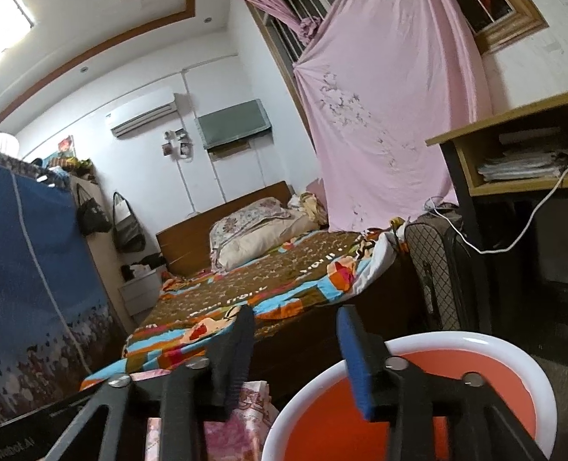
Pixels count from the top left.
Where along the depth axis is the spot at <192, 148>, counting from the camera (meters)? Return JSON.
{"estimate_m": 2.594}
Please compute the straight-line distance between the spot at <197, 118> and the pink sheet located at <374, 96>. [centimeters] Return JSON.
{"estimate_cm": 204.5}
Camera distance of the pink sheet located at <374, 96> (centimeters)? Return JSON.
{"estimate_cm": 111.9}
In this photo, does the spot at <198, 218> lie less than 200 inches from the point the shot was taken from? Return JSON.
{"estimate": true}
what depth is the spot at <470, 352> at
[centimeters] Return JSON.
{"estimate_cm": 22.4}
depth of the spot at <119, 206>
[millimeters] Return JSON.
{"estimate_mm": 2380}
